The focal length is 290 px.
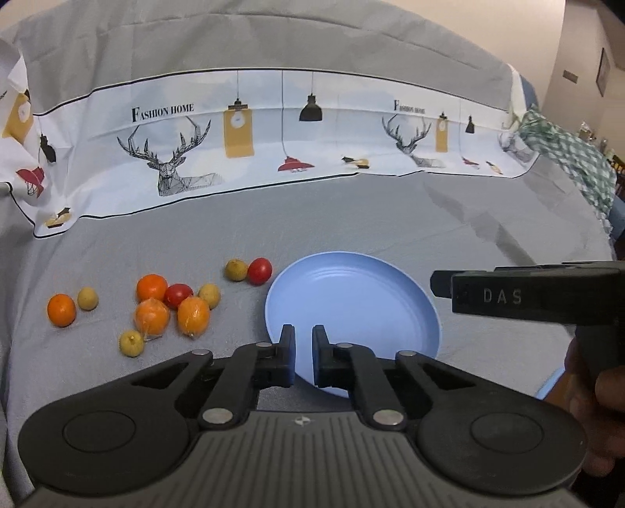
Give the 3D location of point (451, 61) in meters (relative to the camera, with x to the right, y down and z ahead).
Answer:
(0.467, -0.637, 0.677)

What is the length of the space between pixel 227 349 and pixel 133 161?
17.70 inches

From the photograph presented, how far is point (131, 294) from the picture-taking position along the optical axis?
31.2cm

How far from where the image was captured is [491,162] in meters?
0.882

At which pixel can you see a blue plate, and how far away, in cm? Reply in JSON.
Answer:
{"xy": [352, 289], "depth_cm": 36.7}

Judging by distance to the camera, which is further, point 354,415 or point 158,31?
point 158,31

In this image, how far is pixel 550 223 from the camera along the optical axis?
631mm

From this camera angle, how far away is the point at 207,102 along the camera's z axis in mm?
506

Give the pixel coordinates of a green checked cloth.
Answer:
(570, 156)

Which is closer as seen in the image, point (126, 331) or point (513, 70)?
point (126, 331)

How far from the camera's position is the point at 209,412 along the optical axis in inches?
2.40

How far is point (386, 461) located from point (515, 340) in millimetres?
416

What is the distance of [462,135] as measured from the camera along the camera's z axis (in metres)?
0.823

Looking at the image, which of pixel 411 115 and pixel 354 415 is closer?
pixel 354 415

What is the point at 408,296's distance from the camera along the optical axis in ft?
1.183

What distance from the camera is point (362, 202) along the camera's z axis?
1.727 feet

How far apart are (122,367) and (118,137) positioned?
1.464 ft

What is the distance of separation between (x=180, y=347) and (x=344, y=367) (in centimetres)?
23.8

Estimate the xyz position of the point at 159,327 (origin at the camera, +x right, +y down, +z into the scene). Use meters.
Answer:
(-0.152, 0.068, 0.271)
